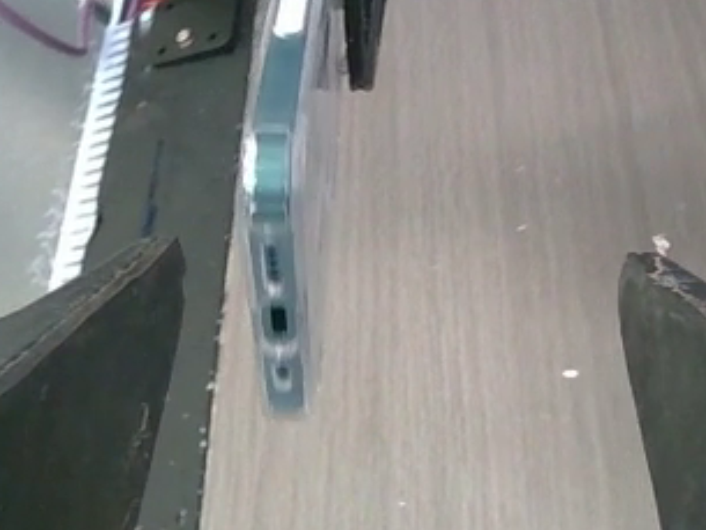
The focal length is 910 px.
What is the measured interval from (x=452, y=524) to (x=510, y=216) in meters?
0.15

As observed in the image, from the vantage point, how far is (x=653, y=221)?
16.74 inches

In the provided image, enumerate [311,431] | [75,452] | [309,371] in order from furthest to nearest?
1. [311,431]
2. [309,371]
3. [75,452]

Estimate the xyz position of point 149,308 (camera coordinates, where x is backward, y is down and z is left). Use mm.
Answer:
(-138, 6, 30)

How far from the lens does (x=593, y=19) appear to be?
1.596 feet

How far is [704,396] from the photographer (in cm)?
10.7

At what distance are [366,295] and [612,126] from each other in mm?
154

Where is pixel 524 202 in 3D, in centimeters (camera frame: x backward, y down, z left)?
(-46.0, -3.2, -8.8)

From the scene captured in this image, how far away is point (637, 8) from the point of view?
477 mm

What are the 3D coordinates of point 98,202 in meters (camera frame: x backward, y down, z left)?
(-0.591, -0.041, 0.162)

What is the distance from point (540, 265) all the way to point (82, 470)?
13.88 inches

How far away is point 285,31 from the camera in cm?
17.6

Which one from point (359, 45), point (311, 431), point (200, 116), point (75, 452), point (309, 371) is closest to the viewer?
point (75, 452)

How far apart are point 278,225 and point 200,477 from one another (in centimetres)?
34.7

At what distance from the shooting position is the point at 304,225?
0.17 meters

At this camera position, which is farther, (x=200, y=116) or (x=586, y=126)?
(x=200, y=116)

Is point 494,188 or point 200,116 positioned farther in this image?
point 200,116

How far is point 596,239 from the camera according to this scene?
43.5 cm

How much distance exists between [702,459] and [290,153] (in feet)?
0.27

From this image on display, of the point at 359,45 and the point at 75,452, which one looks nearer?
the point at 75,452

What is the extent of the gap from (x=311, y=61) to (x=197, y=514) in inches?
13.56

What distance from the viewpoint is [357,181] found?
1.674 feet

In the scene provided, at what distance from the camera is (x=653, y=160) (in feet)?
1.43
